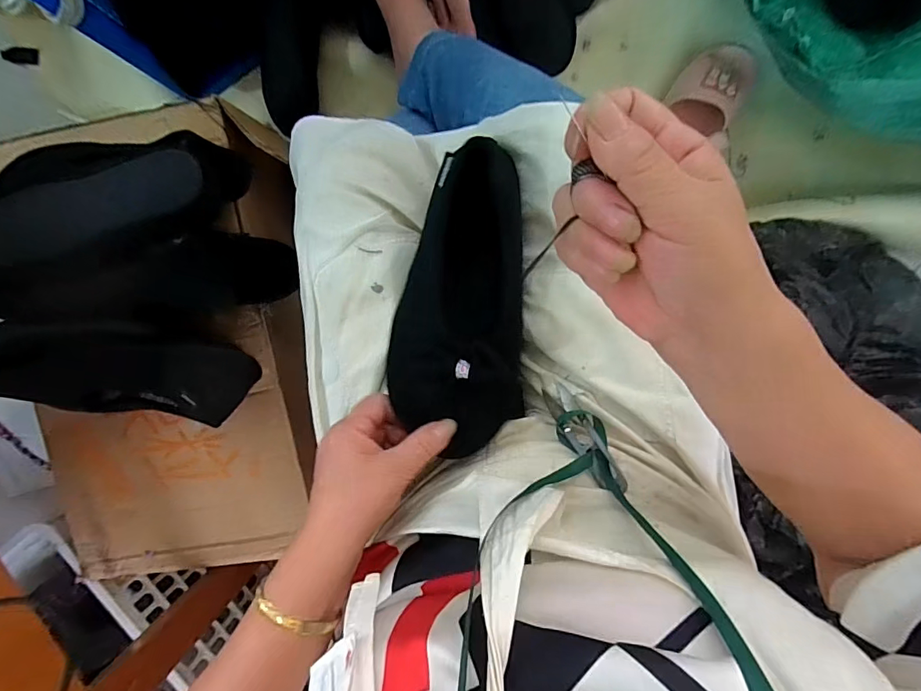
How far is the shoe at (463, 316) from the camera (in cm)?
36.9
